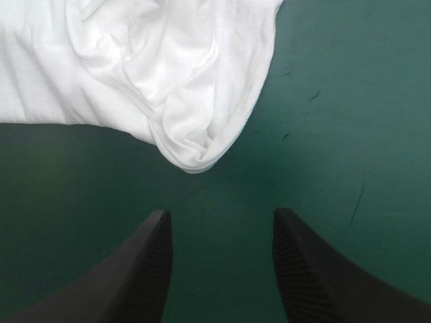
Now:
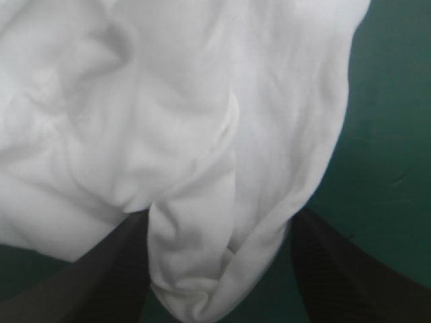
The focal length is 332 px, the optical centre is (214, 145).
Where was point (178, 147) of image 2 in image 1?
[189, 65]
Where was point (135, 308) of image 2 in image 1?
on the gripper
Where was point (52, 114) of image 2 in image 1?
[123, 48]
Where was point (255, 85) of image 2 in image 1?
[233, 36]
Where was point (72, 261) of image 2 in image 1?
[123, 132]
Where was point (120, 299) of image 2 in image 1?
on the gripper
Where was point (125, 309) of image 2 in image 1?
on the gripper
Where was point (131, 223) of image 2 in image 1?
on the gripper
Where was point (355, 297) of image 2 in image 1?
on the gripper
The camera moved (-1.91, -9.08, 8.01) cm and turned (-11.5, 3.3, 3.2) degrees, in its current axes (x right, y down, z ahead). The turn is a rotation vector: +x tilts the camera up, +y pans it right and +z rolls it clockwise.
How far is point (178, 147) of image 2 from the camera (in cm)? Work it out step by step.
Match in image 1: (189, 65)
Lens distortion: small
Without the rotation = (189, 65) rotated by (11.5, -3.3, -3.2) degrees = (160, -9)
Parallax in y = -9 - 147 = -156 px
Pixels from centre = -9 - 145 = -154 px
Depth = (focal length · move down - pixels from centre · move ahead) / parallax = (332 · (-9.08) - (-154) · 8.01) / (-156) = (-3014.56 - (-1233.54)) / (-156) = -1781.02 / (-156) = 11.4 cm
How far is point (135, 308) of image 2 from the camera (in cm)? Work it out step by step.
Match in image 1: it moves with the camera, so can't triangulate
Depth by eye ≈ 10.2 cm
